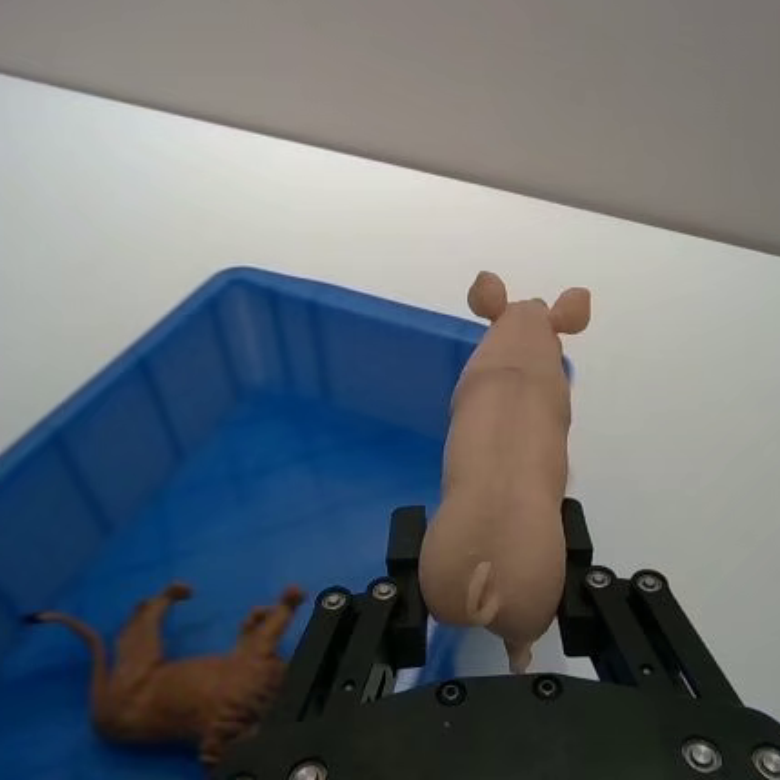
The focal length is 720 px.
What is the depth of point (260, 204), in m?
0.545
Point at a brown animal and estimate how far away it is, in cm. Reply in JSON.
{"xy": [200, 702], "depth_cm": 22.9}
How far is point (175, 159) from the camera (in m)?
0.603
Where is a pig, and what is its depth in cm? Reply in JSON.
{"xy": [495, 542], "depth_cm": 14.6}
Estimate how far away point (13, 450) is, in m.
0.260
